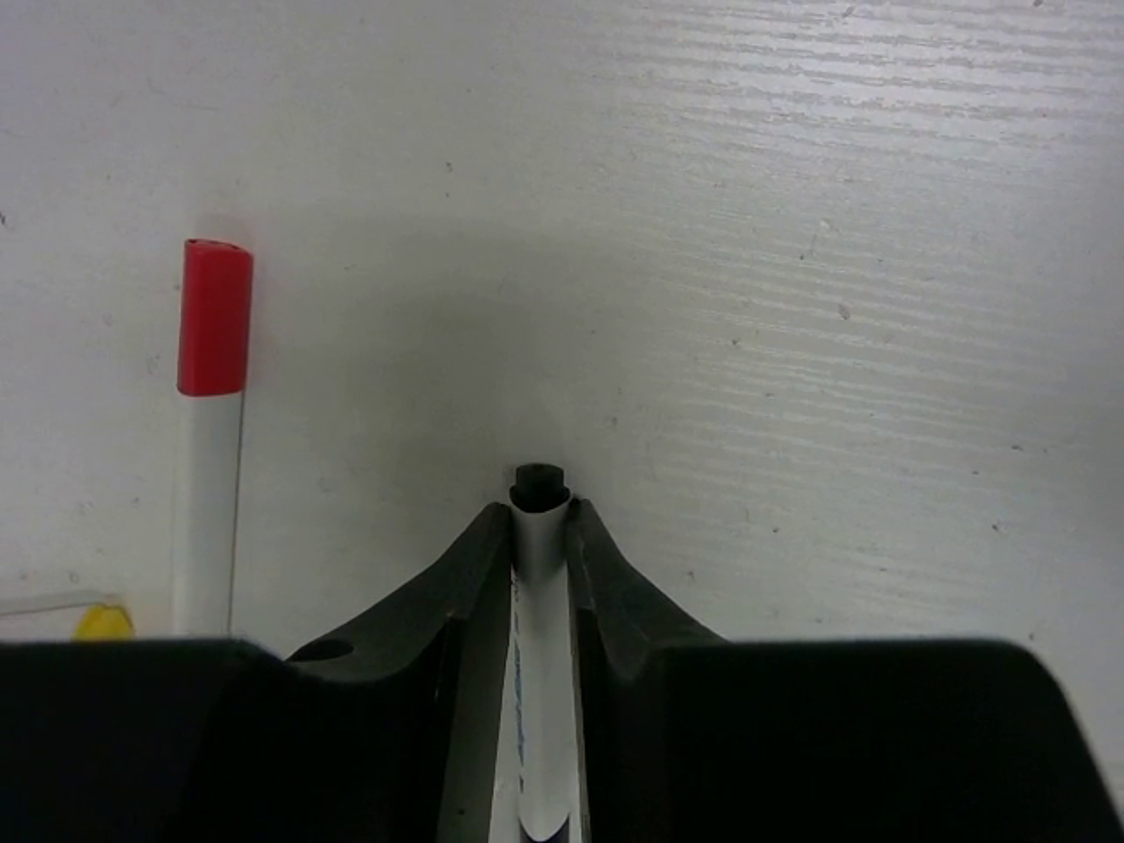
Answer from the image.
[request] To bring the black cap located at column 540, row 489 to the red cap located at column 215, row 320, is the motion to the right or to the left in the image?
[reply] left
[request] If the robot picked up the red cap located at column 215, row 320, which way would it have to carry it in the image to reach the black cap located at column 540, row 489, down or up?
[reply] down
